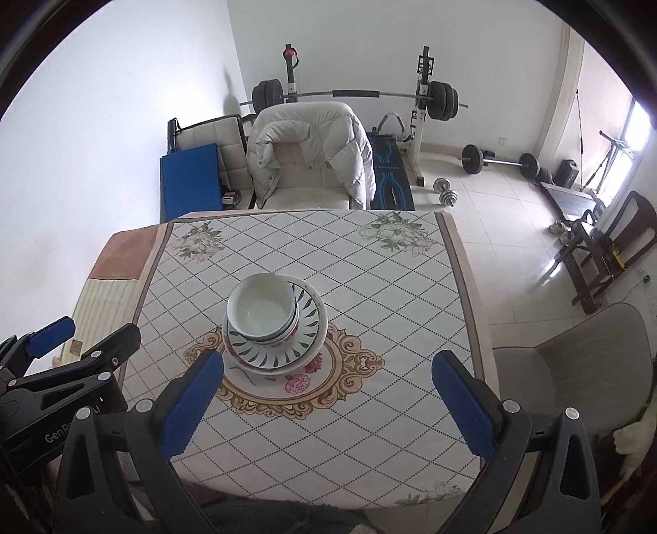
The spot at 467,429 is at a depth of 2.9 inches.
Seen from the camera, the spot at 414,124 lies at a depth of 65.2 inches.
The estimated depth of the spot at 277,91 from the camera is 54.8 inches.
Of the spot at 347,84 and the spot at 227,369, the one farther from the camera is the spot at 347,84.
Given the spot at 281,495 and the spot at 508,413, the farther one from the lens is the spot at 281,495.
